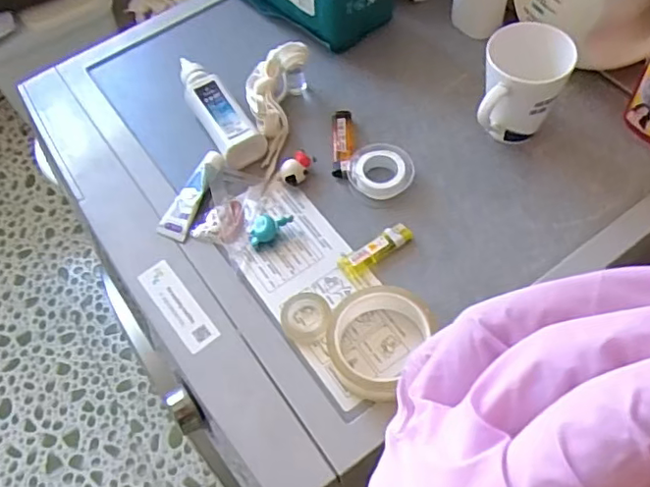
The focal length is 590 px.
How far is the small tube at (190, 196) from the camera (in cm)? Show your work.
Opposite edges: (213, 150), (168, 238)
Physical size ≈ 10.2 cm
Size in the image = √((213 − 168)² + (238 − 150)²) = 99 px
Distance from the camera = focal length × physical size / size in the image = 590 × 10.2 / 99 = 60.8 cm
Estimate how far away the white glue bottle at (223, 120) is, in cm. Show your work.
Opposite edges: (184, 58), (253, 163)
Physical size ≈ 14.1 cm
Size in the image = √((253 − 184)² + (163 − 58)²) = 126 px
Distance from the camera = focal length × physical size / size in the image = 590 × 14.1 / 126 = 66.0 cm
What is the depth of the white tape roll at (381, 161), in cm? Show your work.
Opposite edges: (346, 170), (415, 170)
Physical size ≈ 7.1 cm
Size in the image = 415 − 346 = 69 px
Distance from the camera = focal length × physical size / size in the image = 590 × 7.1 / 69 = 60.7 cm
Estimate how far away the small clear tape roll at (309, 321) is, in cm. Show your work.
Opposite edges: (305, 291), (305, 345)
Physical size ≈ 4.9 cm
Size in the image = 345 − 291 = 54 px
Distance from the camera = focal length × physical size / size in the image = 590 × 4.9 / 54 = 53.5 cm
